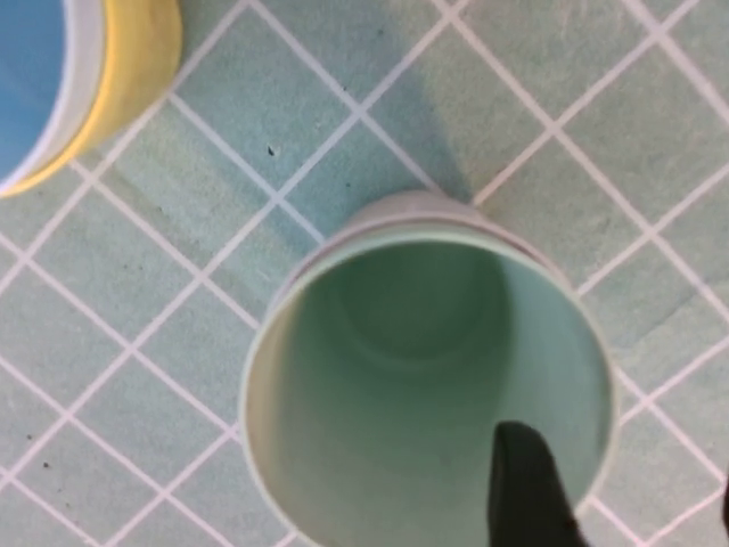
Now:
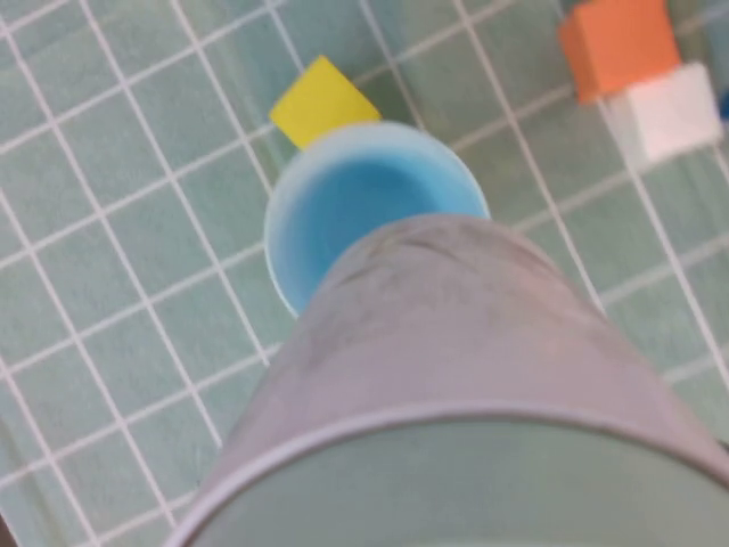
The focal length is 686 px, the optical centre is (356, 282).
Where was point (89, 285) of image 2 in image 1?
out of view
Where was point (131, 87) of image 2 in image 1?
out of view
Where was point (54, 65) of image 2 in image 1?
out of view
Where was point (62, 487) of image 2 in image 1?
out of view
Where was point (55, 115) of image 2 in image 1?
out of view
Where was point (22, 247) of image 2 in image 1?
out of view
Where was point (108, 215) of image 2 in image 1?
out of view
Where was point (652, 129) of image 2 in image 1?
out of view
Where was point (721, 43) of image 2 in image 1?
out of view
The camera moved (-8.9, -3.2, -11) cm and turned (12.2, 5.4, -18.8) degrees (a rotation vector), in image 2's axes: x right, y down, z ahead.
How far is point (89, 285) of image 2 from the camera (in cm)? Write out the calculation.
Match in image 1: out of view, so can't triangulate
Depth by eye: about 35.7 cm
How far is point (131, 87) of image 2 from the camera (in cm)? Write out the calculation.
Match in image 1: out of view, so can't triangulate
Depth by eye: about 35.0 cm
